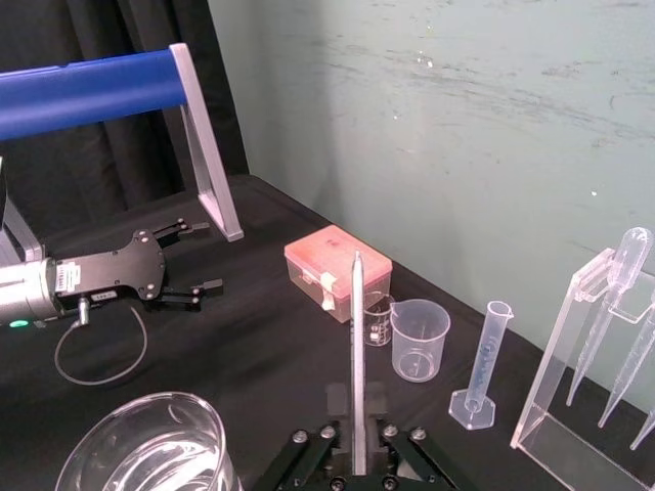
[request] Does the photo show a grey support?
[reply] Yes.
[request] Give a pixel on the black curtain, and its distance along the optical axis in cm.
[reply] (114,174), 108.3 cm
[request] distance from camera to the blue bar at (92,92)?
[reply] The camera is 49.8 cm from the blue bar at (92,92).
